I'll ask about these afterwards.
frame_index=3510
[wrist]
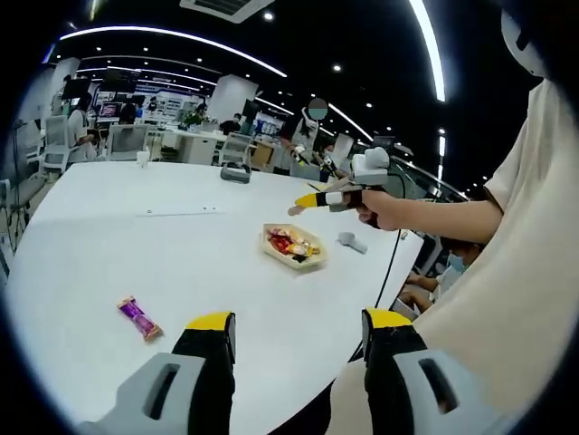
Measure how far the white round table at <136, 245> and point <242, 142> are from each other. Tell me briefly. Around 2.91 m.
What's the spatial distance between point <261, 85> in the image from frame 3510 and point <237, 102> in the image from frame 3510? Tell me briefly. The distance is about 0.96 m.
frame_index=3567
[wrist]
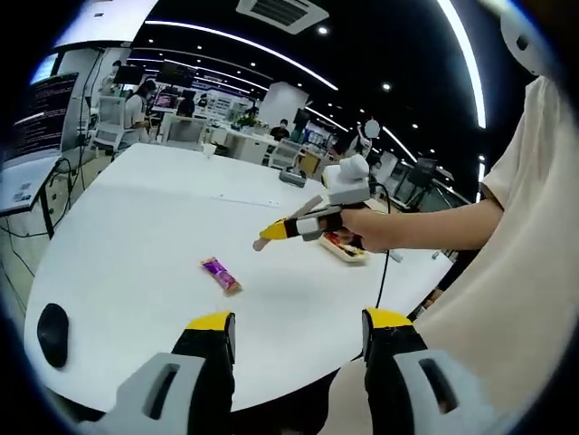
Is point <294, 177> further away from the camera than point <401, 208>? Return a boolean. false
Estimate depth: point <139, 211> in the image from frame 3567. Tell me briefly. Depth: 0.37 m.
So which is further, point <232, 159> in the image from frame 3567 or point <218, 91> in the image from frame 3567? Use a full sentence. The farther one is point <218, 91> in the image from frame 3567.
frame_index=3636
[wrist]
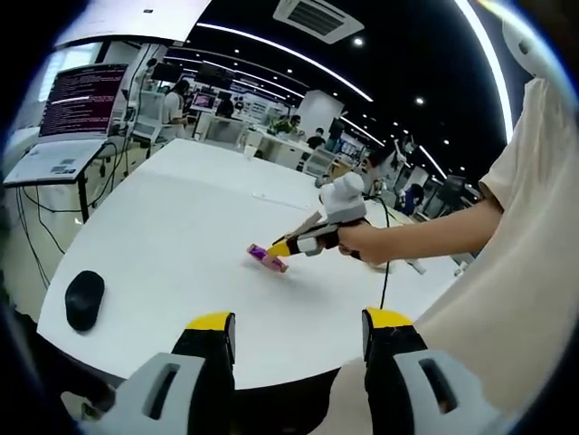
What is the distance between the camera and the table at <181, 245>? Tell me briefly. I'd say 0.33 m.
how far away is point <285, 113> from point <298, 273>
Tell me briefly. About 6.08 m apart.
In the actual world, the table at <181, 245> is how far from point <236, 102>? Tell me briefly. Roughly 6.36 m in a straight line.
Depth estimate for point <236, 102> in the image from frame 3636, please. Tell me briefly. It's roughly 5.07 m from the lens.
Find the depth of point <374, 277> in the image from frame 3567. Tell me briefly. Roughly 0.57 m from the viewpoint.
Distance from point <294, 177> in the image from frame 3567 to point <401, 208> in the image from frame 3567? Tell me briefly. Roughly 1.64 m in a straight line.
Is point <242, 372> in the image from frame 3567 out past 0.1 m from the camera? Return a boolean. true
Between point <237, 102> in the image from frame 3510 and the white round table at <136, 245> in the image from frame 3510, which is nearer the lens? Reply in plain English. The white round table at <136, 245> in the image from frame 3510, by the look of it.
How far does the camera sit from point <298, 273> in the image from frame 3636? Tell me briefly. I'd say 0.42 m.
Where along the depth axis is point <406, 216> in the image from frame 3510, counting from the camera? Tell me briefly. Estimated at 0.30 m.
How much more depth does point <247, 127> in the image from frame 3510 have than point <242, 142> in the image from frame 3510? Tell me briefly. Looks like 0.74 m.
